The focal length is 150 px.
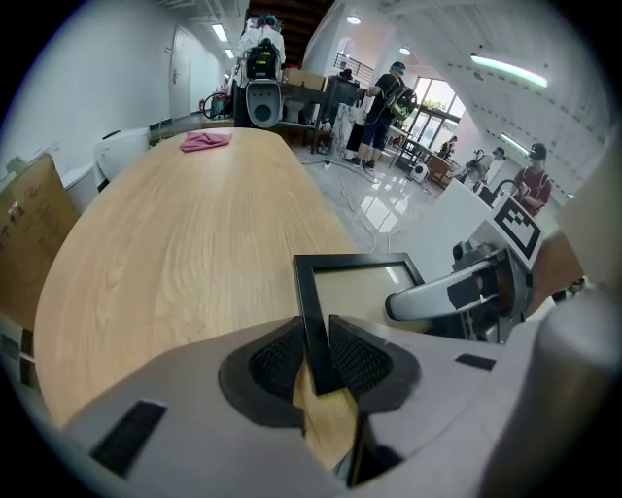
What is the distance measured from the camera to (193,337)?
7.9 cm

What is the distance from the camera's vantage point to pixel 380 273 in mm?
143

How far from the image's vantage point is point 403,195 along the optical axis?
1.77m

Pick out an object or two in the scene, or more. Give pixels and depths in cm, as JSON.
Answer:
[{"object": "pink cloth", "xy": [206, 141], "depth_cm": 31.4}]

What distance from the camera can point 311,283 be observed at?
12.1 cm

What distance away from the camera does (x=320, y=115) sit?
1594 millimetres

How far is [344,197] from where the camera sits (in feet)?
4.01

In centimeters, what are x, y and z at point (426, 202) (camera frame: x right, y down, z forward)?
(172.2, -66.3, 190.6)

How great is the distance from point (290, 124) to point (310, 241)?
2156mm

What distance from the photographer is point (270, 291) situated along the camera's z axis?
120mm

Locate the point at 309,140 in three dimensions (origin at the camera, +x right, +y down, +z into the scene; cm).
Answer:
(-8.8, -173.8, 212.2)

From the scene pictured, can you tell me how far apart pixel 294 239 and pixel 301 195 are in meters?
0.10

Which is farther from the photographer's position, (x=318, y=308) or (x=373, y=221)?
(x=373, y=221)

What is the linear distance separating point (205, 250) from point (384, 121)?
8.349 ft

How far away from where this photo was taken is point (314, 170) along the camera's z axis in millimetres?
1484

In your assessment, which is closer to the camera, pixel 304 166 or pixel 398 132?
pixel 304 166

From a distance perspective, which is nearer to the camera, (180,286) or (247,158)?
(180,286)

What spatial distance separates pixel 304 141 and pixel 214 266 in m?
2.66
